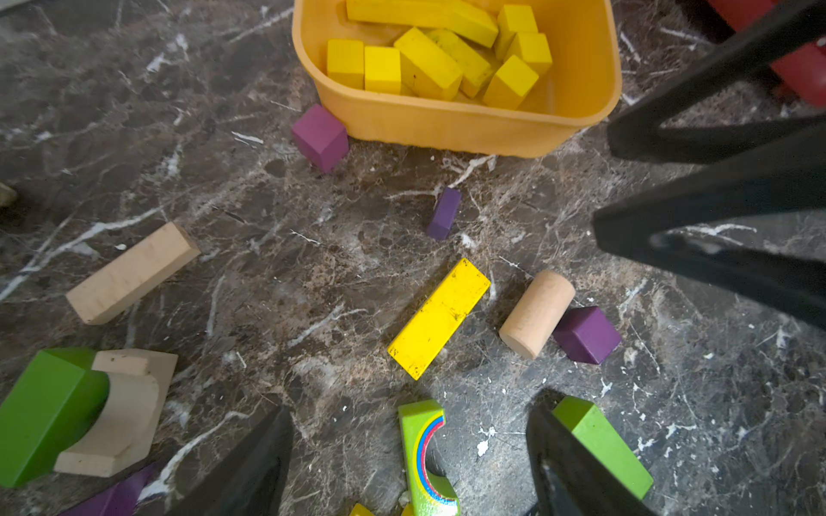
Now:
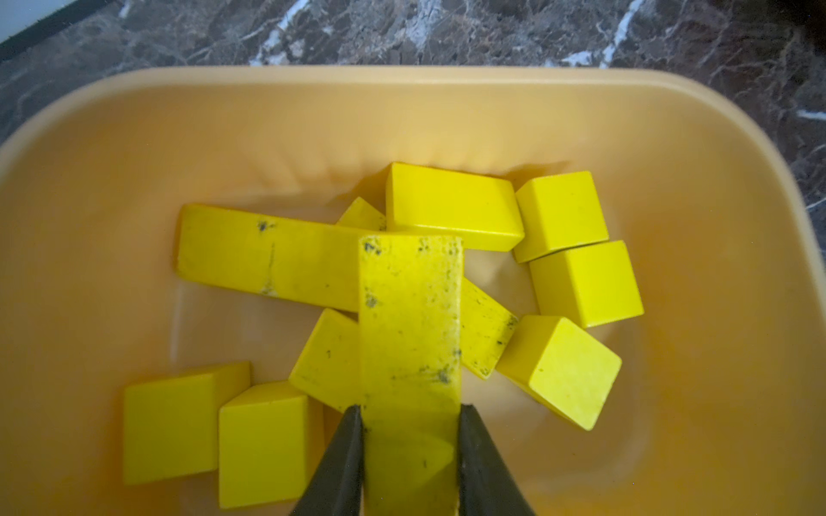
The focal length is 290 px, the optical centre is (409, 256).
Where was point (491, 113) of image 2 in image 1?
out of view
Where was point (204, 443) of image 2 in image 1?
[359, 63]
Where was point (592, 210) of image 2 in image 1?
[532, 21]
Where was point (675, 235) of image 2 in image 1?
[571, 39]
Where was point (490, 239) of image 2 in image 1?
[484, 31]
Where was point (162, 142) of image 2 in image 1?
out of view
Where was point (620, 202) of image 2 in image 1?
[549, 30]
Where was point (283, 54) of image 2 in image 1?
out of view
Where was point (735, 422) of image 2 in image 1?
[586, 104]
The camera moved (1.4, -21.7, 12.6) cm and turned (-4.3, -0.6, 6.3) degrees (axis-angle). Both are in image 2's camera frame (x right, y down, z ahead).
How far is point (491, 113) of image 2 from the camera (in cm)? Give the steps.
Match in image 1: out of view, so can't triangulate
Depth ≈ 10.1 cm
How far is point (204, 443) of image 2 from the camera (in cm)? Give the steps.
Match in image 1: (359, 63)
Lens distortion: small, but non-square pixels can throw off triangulation
Depth ≈ 9.7 cm
